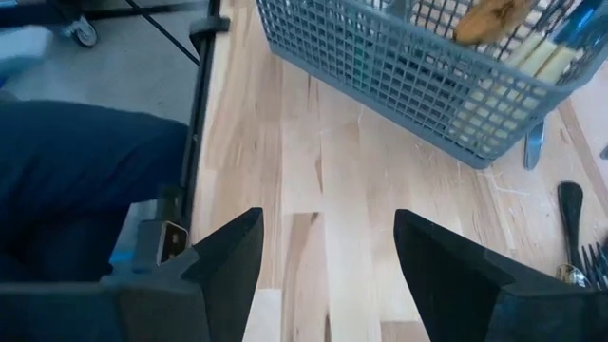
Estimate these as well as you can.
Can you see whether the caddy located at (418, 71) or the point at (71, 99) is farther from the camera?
point at (71, 99)
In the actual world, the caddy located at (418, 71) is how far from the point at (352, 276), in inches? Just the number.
7.6
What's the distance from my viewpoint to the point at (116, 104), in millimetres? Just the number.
1381
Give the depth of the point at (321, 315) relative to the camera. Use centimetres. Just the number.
27.6
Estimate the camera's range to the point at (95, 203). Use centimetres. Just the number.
58.9
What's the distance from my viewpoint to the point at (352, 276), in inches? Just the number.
11.3
